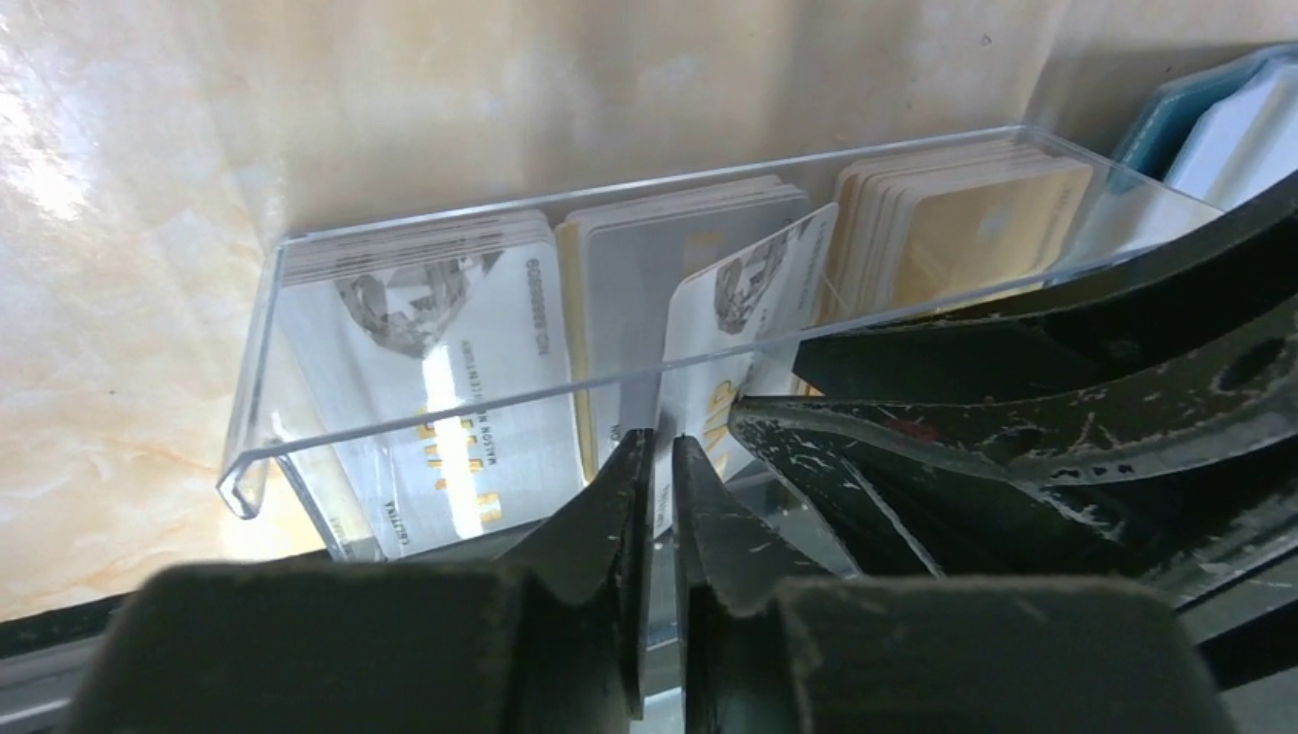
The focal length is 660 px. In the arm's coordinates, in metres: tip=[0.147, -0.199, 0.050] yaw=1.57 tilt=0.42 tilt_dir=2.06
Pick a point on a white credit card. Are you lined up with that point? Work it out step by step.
White credit card: at (746, 302)
Going straight down, the gripper lands at: (604, 350)
Gap right in the image ≈ 0.018 m
Gap up in the image ≈ 0.035 m
Image right, in the arm's axes = (cos(yaw), sin(yaw)) = (cos(1.57), sin(1.57)) = (0.001, 1.000)
Image up, in the arm's axes = (-sin(yaw), cos(yaw)) = (-1.000, 0.001)
Move = gap right × image right + gap up × image up = 0.018 × (0.001, 1.000) + 0.035 × (-1.000, 0.001) = (-0.035, 0.018) m
Goal = tip + move = (0.147, -0.199) + (-0.035, 0.018) = (0.112, -0.181) m
Distance to move = √((-0.035)² + 0.018²) = 0.039 m
Lined up (within 0.02 m)? 0.039 ≥ 0.02, so no
